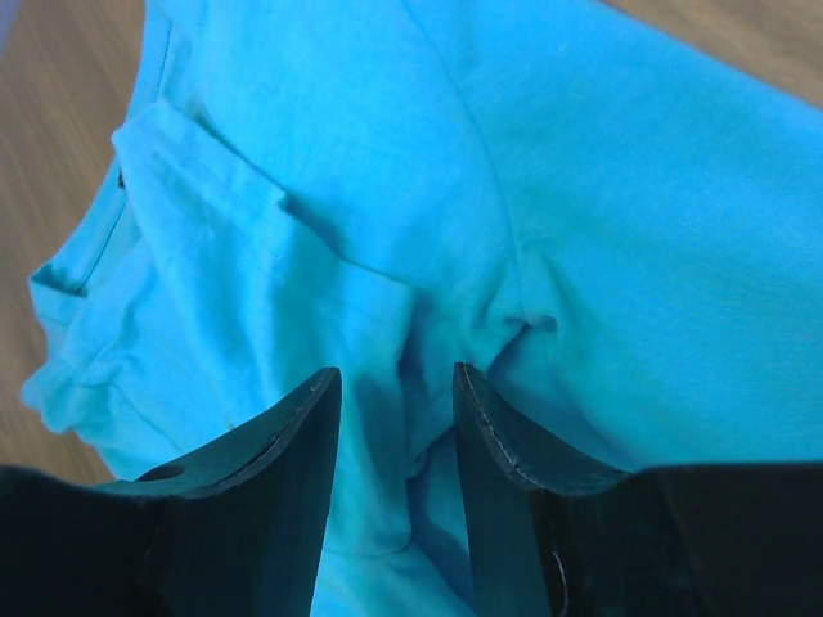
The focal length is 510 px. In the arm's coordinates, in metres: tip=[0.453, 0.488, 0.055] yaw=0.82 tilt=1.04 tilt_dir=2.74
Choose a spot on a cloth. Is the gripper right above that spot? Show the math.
Cloth: at (530, 192)
Where the gripper would land: (396, 377)
Offset right in the image ~ 0.041 m
Offset up in the image ~ 0.050 m
Image right, in the arm's axes = (cos(yaw), sin(yaw)) = (cos(0.82), sin(0.82)) = (0.682, 0.731)
Image up, in the arm's axes = (-sin(yaw), cos(yaw)) = (-0.731, 0.682)
Move = offset right * image right + offset up * image up = 0.041 * (0.682, 0.731) + 0.050 * (-0.731, 0.682) = (-0.009, 0.064) m
Target = tip + move = (0.453, 0.488) + (-0.009, 0.064) = (0.444, 0.552) m
Length of the move = sqrt((-0.009)**2 + 0.064**2) = 0.065 m
Lined up (within 0.02 m)? 0.065 >= 0.02, so no
